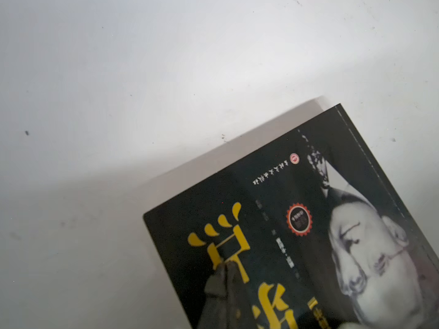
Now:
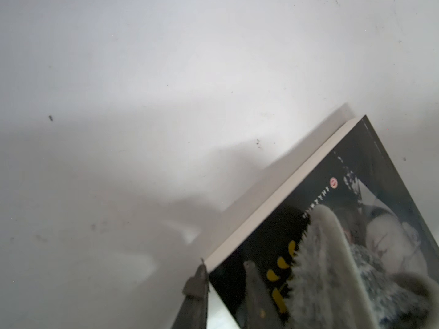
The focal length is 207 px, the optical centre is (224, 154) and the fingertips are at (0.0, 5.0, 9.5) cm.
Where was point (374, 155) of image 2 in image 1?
[348, 142]
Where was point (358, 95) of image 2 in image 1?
[332, 83]
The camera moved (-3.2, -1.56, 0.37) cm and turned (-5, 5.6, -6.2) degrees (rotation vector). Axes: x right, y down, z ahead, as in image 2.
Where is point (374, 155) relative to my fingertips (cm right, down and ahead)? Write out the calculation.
Match in image 1: (348, 142)
Lens distortion: small
With the camera's turn undone = (348, 142) rotated by (5, -5.6, 6.2) degrees = (324, 137)
Parallax in x = 324 - 374 = -50 px
Pixels from centre = 324 - 224 = 100 px
Depth = (focal length * move right - pixels from centre * move ahead) / parallax = (207 * (-3.2) - 100 * 0.37) / (-50) = (-662.4 - 37) / (-50) = -699.4 / (-50) = 14.0 cm
Right of the camera = (x - centre x) * depth / focal length = (374 - 224) * 14.0 / 207 = 10.1 cm
Down from the camera = (y - centre y) * depth / focal length = (155 - 154) * 14.0 / 207 = 0.1 cm
Offset = (right, down, depth) - fingertips = (10.1, 0.1, 14.0) - (0.0, 5.0, 9.5) = (10.1, -4.9, 4.5) cm
Between the fingers? no
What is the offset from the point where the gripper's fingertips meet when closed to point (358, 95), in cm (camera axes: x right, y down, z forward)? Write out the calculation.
Match in image 1: (332, 83)
Lens distortion: small
With the camera's turn undone = (332, 83) rotated by (5, -5.6, 6.2) degrees = (318, 77)
Parallax in x = 318 - 358 = -40 px
Pixels from centre = 318 - 224 = 94 px
Depth = (focal length * move right - pixels from centre * move ahead) / parallax = (207 * (-3.2) - 94 * 0.37) / (-40) = (-662.4 - 34.78) / (-40) = -697.18 / (-40) = 17.4 cm
Right of the camera ~ 11.3 cm
Down from the camera ~ -4.7 cm
Offset = (right, down, depth) - fingertips = (11.3, -4.7, 17.4) - (0.0, 5.0, 9.5) = (11.3, -9.7, 7.9) cm
Between the fingers? no
